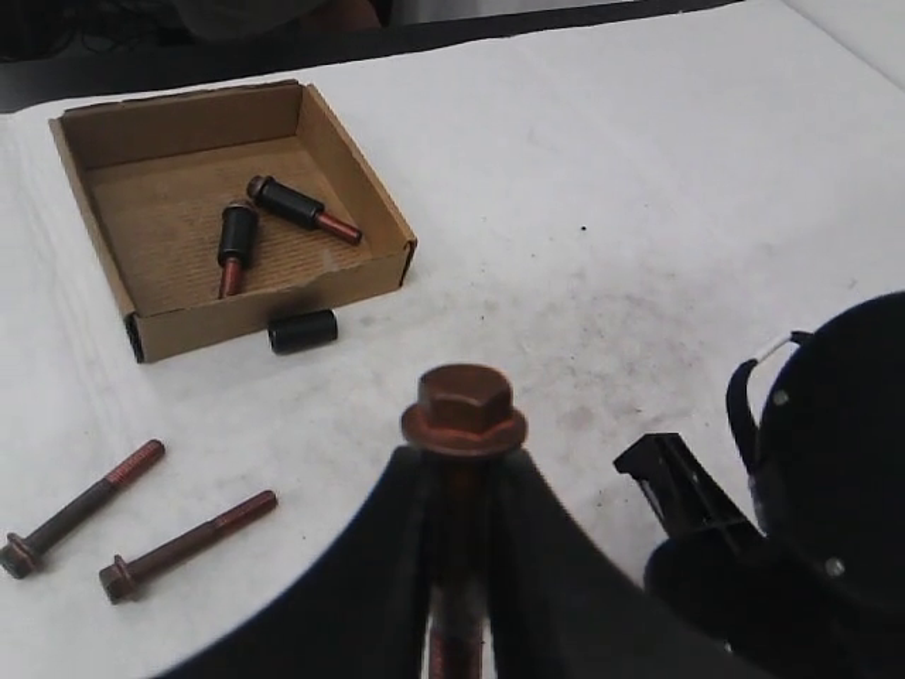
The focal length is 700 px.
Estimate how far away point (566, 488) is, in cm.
35.5
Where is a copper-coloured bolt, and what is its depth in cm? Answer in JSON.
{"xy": [465, 413], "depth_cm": 10.7}
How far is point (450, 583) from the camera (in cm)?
11.5
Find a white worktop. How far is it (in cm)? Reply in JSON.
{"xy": [637, 212], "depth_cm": 50.7}
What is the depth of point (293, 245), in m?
0.416
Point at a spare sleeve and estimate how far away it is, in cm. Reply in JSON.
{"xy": [304, 333], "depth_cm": 36.6}
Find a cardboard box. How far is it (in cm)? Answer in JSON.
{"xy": [214, 320], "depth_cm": 34.7}
